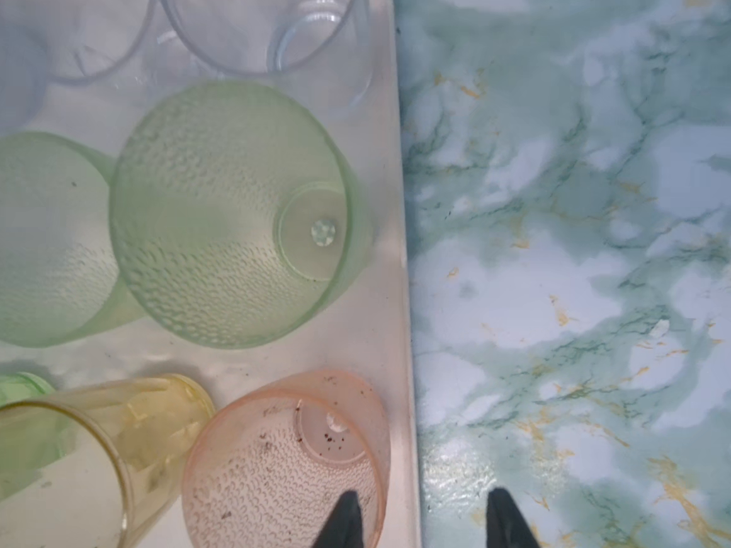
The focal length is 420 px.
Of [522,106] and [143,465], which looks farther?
[522,106]

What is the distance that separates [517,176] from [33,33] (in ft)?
0.904

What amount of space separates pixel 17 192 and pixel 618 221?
0.848 ft

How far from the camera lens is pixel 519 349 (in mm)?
216

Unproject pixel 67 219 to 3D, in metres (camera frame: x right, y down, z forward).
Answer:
(-0.106, -0.019, 0.170)

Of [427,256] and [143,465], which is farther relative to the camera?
[427,256]

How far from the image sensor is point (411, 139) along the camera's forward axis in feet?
0.735

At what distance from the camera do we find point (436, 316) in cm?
22.4

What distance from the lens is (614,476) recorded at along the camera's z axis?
0.208m

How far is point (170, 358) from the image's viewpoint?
0.251m

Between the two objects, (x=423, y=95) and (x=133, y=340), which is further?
(x=133, y=340)

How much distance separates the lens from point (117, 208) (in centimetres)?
14.2

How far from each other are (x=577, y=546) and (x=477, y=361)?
0.347 feet

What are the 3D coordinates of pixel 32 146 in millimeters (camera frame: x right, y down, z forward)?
(-118, -43, 171)

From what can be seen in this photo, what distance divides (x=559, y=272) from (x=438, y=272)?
0.207ft

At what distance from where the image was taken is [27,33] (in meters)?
0.260

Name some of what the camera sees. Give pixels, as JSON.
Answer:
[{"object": "pink glass", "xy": [283, 488]}]

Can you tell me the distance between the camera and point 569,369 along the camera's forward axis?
0.694 feet
